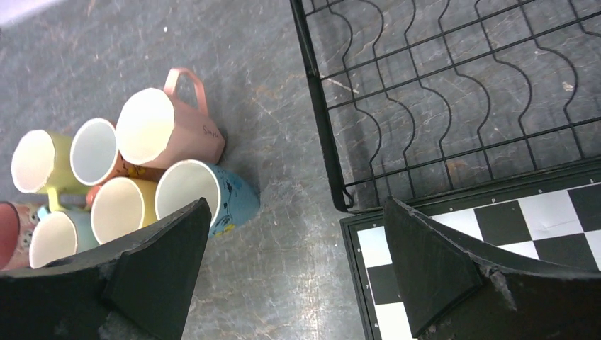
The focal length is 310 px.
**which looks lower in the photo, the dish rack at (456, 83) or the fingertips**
the fingertips

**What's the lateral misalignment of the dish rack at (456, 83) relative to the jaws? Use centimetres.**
15.9 centimetres right

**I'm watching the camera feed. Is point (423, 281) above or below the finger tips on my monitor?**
below

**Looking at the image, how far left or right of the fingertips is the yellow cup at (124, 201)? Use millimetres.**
198 millimetres left

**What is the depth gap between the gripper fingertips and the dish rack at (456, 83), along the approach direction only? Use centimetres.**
18.0 centimetres

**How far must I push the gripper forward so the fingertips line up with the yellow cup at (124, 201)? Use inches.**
4.4 inches

